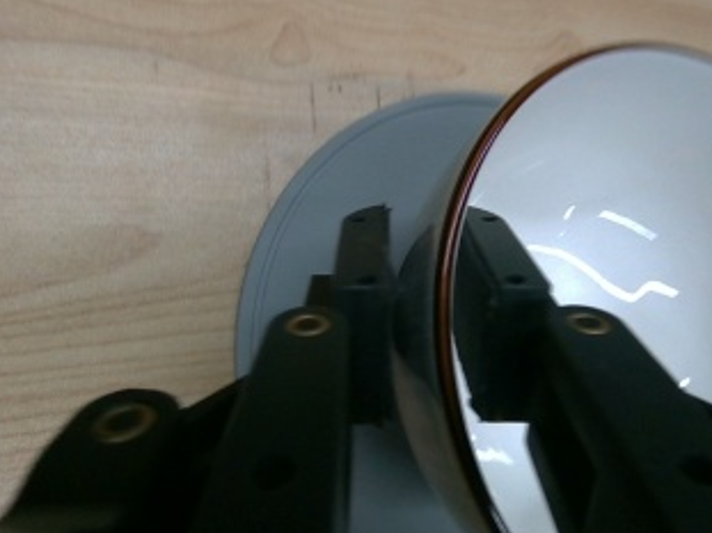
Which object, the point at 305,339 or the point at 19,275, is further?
the point at 19,275

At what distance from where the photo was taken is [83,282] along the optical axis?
0.124 meters

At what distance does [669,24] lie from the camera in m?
0.202

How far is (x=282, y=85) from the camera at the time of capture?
14.7cm

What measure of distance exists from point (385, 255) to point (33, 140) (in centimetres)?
9.4

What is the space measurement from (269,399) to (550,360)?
4.1 cm

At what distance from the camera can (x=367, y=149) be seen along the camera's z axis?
0.149 meters

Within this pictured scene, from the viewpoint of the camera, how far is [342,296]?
85 millimetres

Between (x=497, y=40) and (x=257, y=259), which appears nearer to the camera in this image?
(x=257, y=259)

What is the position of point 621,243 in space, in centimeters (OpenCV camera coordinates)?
(8.8, -0.8, 15.9)

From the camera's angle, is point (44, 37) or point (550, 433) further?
point (44, 37)

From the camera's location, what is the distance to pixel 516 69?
0.173 meters

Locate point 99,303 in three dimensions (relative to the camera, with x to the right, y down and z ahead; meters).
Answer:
(-0.062, 0.009, 0.124)

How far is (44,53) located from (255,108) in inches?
2.06

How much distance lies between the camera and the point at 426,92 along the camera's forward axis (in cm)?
16.0

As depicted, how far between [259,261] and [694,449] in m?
0.105

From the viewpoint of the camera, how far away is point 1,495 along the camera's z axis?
11.2 cm
